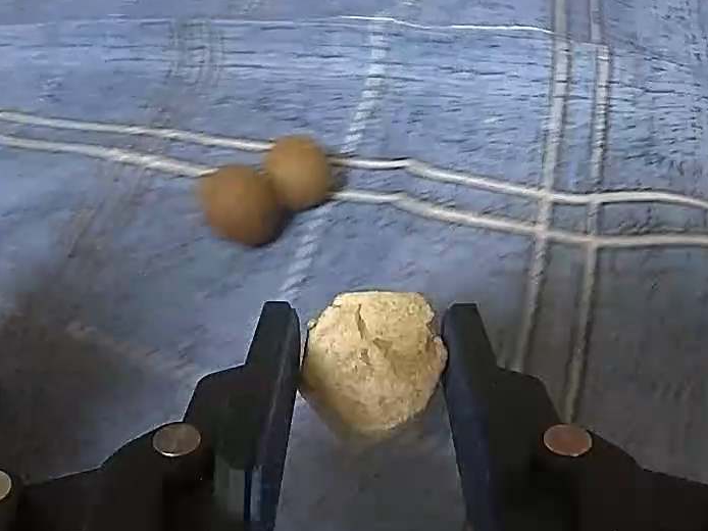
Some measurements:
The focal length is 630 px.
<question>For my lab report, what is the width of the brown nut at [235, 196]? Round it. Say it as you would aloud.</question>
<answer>One inch.</answer>
